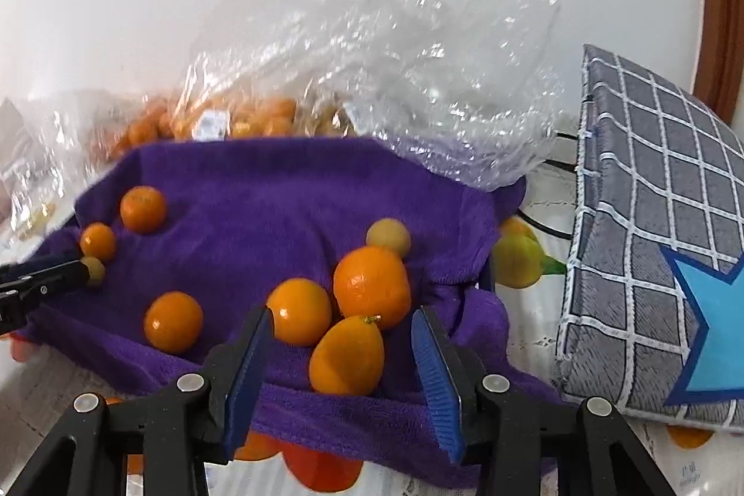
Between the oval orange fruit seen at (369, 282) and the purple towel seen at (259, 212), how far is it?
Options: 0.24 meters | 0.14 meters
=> 0.14 meters
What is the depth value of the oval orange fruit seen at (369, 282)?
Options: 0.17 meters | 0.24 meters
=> 0.17 meters
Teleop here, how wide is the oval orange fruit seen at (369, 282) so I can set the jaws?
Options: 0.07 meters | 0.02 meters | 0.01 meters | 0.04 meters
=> 0.04 meters
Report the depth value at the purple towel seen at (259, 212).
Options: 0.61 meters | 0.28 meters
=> 0.28 meters
